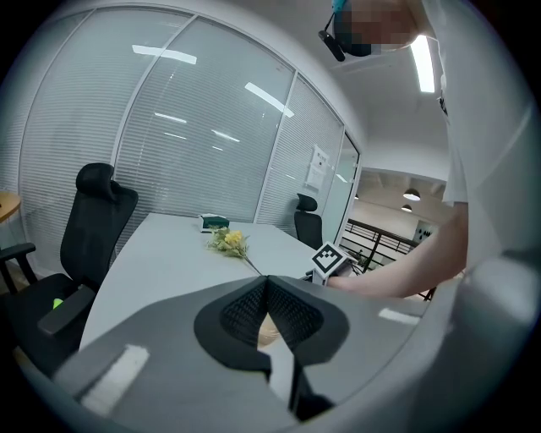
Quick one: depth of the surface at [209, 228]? 64.8 cm.
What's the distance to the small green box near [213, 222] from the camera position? 65.9 cm.
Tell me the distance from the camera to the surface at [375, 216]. 373.0 cm.
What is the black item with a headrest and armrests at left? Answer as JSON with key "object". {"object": "office chair"}
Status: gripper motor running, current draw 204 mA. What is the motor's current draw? 204 mA
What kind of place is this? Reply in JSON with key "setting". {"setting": "office"}
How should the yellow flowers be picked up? Grip them gently by the stem so the blooms aren't crushed.
